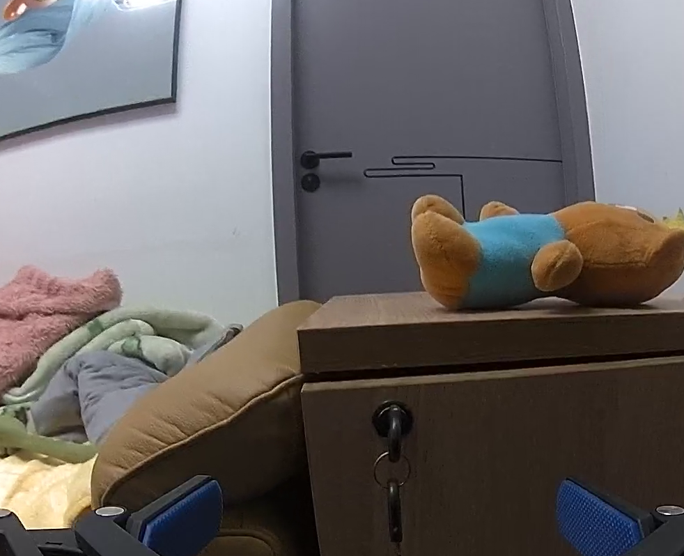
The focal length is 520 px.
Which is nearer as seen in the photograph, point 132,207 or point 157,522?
point 157,522

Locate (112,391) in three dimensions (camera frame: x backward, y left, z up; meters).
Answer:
(-0.625, 0.304, -0.139)

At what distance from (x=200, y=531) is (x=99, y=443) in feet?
1.711

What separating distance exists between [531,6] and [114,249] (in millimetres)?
1487

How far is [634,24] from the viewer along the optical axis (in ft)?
3.536

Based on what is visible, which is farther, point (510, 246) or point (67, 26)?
point (67, 26)

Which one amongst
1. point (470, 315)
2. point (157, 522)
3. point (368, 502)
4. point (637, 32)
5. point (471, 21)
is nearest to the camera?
point (157, 522)

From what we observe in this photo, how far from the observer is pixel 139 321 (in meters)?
0.924

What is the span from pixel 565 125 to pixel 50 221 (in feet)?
5.140

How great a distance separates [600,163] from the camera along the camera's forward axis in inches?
53.84

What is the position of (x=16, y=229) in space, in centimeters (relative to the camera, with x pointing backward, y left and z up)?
(-135.9, 99.3, 18.0)

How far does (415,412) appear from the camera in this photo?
278mm

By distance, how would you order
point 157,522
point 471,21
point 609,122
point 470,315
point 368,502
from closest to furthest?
point 157,522 < point 368,502 < point 470,315 < point 609,122 < point 471,21

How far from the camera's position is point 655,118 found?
1067 mm

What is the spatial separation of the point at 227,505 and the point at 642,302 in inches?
13.01

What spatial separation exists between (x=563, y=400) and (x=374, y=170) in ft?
4.086

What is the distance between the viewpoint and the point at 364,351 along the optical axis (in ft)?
0.943

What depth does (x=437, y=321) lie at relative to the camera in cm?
28.8

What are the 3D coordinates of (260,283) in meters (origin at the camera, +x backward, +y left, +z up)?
(-1.403, 0.220, -0.013)

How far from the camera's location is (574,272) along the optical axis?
28.7cm

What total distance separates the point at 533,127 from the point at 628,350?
1366 millimetres

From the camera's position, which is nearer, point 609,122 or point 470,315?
point 470,315

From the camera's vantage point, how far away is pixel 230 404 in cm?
28.0
